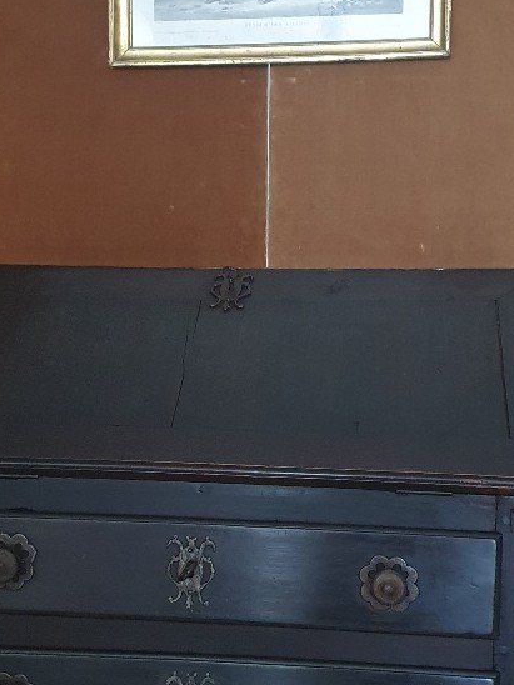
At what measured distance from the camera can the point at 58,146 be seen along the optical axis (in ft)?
9.30

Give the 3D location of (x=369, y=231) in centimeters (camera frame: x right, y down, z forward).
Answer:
(28, -28, 275)

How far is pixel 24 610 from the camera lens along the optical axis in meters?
1.87

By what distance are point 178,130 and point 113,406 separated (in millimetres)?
1079

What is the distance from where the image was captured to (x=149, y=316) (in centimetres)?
213

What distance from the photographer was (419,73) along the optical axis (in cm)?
272

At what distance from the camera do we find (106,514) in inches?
72.8

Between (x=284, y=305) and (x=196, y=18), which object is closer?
(x=284, y=305)

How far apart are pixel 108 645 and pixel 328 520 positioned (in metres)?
0.44

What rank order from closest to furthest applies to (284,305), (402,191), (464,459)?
1. (464,459)
2. (284,305)
3. (402,191)

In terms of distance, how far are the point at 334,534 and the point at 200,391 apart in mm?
359

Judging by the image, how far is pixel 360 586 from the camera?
1.80 metres

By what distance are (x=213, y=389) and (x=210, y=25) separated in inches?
46.9

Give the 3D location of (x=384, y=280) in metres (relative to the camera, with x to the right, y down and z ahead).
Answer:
(0.25, -0.12, 2.14)

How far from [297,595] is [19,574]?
1.57ft

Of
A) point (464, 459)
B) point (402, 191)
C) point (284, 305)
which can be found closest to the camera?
point (464, 459)

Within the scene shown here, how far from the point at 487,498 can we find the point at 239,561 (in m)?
0.42

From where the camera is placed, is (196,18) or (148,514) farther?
(196,18)

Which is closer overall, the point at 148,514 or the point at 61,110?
the point at 148,514

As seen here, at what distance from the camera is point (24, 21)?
2.84 m

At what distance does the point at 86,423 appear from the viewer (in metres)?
1.90

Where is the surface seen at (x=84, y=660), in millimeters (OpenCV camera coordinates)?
(-297, 548, 1863)

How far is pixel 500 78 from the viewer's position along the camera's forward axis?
2.69 m
